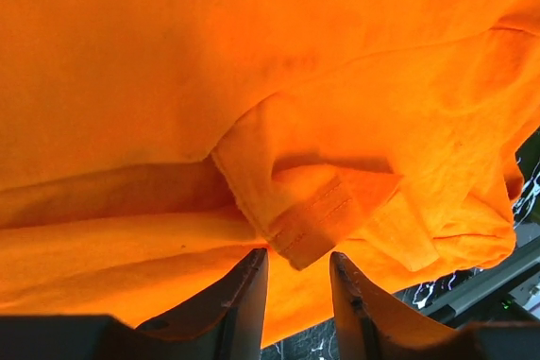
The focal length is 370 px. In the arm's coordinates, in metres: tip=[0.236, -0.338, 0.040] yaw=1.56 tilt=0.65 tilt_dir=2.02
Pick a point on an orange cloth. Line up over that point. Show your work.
Orange cloth: at (190, 126)
Where the gripper would land: (298, 261)
Offset right in the image ~ -0.031 m
Offset up in the image ~ 0.059 m
Image right, in the arm's axes = (cos(yaw), sin(yaw)) = (cos(1.56), sin(1.56)) = (0.011, 1.000)
Image up, in the arm's axes = (-sin(yaw), cos(yaw)) = (-1.000, 0.011)
Move = offset right * image right + offset up * image up = -0.031 * (0.011, 1.000) + 0.059 * (-1.000, 0.011) = (-0.059, -0.030) m
Goal = tip + move = (0.236, -0.338) + (-0.059, -0.030) = (0.177, -0.368) m
Distance to move = sqrt((-0.059)**2 + (-0.030)**2) = 0.066 m
Lined up before moving (within 0.02 m)? 0.066 >= 0.02, so no
